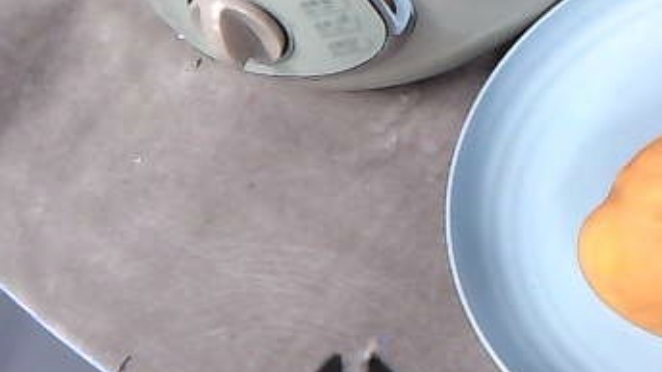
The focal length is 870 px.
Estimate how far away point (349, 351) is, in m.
0.352
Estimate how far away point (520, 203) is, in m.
0.338
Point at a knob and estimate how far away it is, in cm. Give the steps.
Position in the image: (237, 29)
Opposite edges: (191, 13), (285, 49)
Apparent span = √((285 − 191)² + (49 − 13)²) = 101 px
Physical span ≈ 3.8 cm
Depth = focal length × physical span / apparent span = 870 × 3.8 / 101 = 32.7 cm
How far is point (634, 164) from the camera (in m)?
0.274
